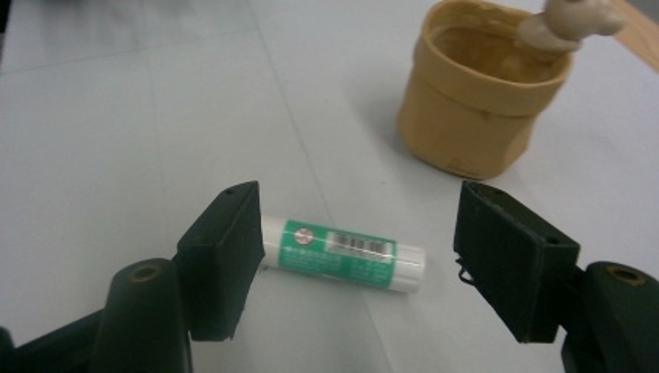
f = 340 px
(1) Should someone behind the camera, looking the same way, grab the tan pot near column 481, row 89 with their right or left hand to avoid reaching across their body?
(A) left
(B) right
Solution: B
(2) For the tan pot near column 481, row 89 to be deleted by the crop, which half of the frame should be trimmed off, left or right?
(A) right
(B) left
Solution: A
